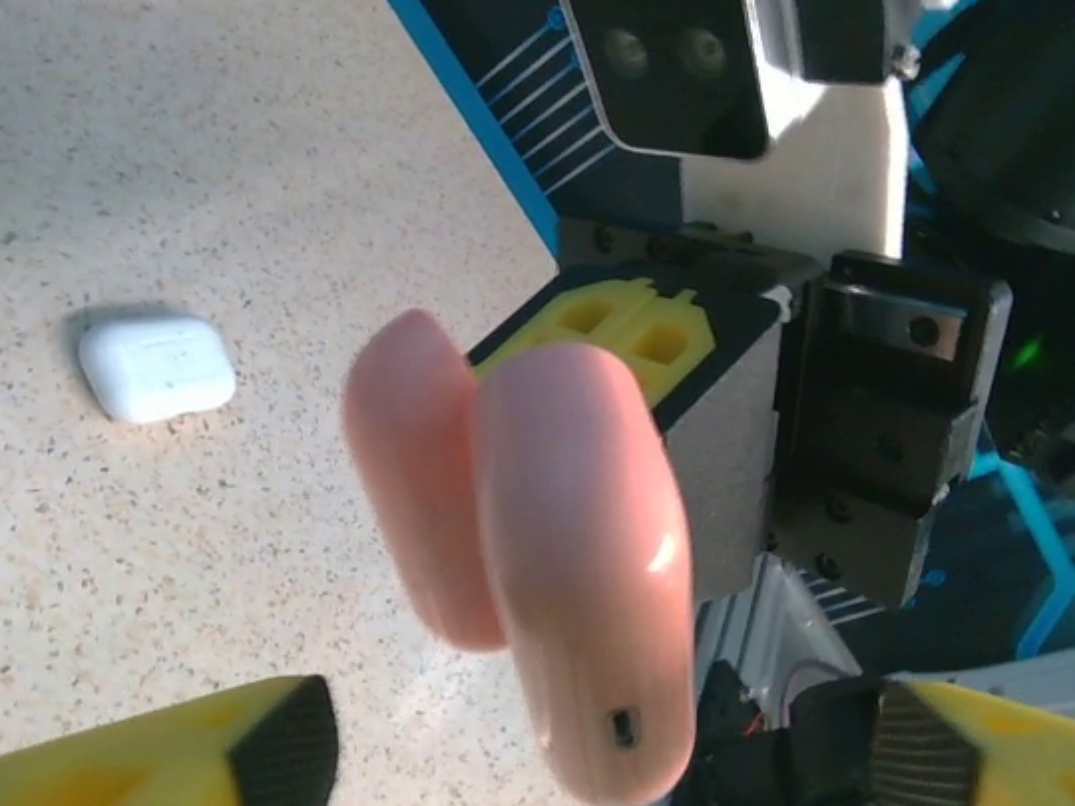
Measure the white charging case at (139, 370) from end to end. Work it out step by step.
Physical size ~ 5.5 cm
Edge pixels: (90, 382), (226, 351)
Size in pixels = sqrt((226 - 90)**2 + (382 - 351)**2) = 139 px
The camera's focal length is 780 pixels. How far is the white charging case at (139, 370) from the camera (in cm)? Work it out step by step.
Distance from the camera = focal length * physical size / size in pixels = 780 * 5.5 / 139 = 30.9 cm
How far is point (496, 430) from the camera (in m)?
0.079
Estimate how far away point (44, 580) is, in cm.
27.5
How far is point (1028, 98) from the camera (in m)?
0.174
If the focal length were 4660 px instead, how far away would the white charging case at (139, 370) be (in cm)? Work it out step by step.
Distance from the camera = focal length * physical size / size in pixels = 4660 * 5.5 / 139 = 184.4 cm
